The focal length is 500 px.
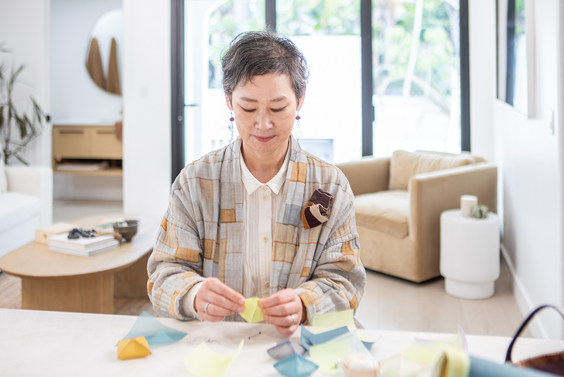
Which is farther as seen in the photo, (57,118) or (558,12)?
(57,118)

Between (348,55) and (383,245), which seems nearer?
(383,245)

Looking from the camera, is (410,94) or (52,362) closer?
(52,362)

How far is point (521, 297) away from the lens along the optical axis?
108 inches

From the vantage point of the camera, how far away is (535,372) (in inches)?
17.5

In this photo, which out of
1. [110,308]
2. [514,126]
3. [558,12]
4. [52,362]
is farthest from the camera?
[514,126]

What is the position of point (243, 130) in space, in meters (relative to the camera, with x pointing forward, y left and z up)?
(1.16, 0.09, 0.13)

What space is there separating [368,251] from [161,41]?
9.47 feet

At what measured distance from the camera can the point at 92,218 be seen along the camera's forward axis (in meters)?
3.12

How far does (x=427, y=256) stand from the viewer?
3.18 meters

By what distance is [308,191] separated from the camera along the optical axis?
4.00 ft

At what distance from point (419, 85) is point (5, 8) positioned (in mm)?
3992

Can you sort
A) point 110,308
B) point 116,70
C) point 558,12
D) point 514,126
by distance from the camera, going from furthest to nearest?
1. point 116,70
2. point 514,126
3. point 110,308
4. point 558,12

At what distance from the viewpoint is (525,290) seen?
2719mm

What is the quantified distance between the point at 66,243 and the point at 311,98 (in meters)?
2.98

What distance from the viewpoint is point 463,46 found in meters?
4.48

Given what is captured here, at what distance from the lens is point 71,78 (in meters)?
6.14

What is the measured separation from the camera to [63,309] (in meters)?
2.30

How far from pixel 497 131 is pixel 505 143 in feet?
1.94

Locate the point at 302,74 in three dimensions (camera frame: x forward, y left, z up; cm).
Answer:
(120, -5, 27)

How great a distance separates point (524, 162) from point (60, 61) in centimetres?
545

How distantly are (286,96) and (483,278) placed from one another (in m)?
2.22

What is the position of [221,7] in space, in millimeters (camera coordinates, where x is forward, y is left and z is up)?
(5027, 598, 1798)
